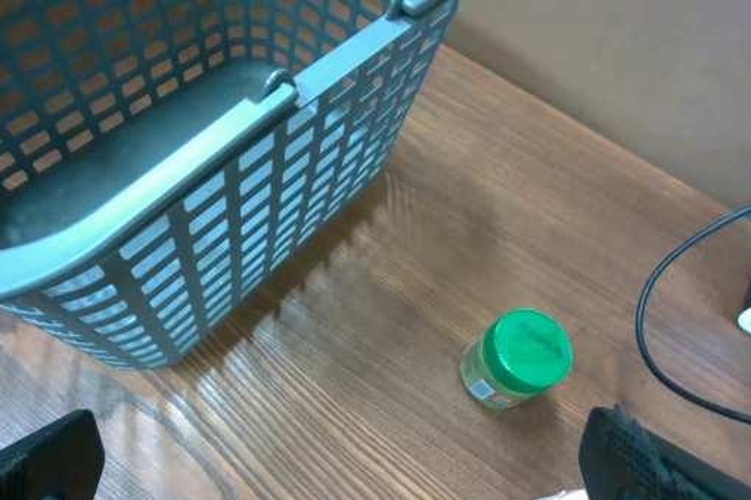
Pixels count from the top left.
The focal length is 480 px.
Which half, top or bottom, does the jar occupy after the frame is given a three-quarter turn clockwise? Top.
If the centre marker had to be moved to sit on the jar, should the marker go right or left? Right.
